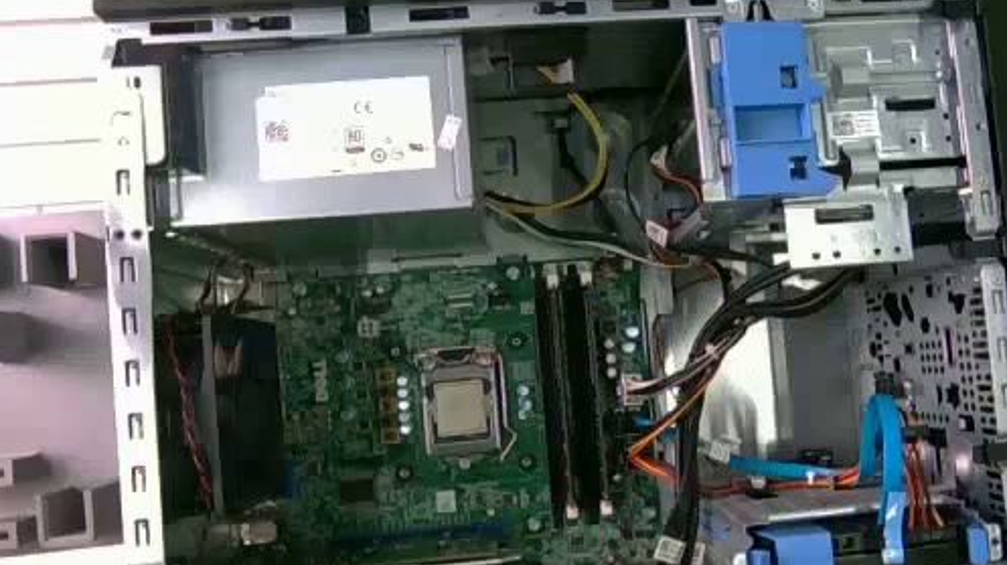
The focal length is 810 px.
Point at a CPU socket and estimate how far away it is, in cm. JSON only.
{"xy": [458, 375], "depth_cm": 49.5}
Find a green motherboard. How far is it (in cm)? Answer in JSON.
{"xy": [467, 511], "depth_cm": 49.4}
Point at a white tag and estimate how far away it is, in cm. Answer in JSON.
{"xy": [669, 551], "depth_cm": 43.0}
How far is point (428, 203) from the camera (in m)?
0.375
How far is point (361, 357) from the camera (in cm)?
49.3
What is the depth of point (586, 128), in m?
0.500
